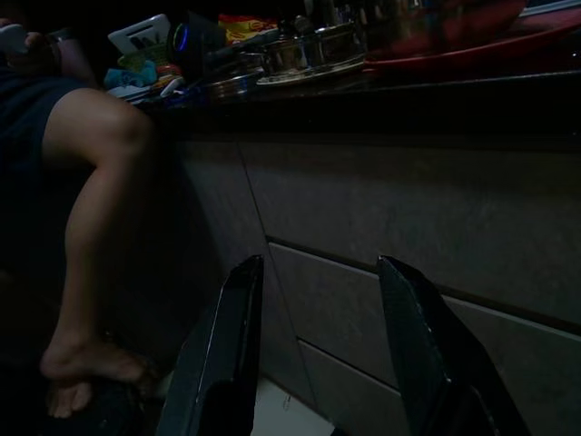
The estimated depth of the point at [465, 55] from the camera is 299 mm.
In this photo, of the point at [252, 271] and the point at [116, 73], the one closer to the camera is the point at [252, 271].
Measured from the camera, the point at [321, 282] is 578 mm away.
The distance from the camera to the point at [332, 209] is 481 mm.
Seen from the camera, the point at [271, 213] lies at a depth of 584 mm.
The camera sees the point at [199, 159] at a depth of 657 mm.
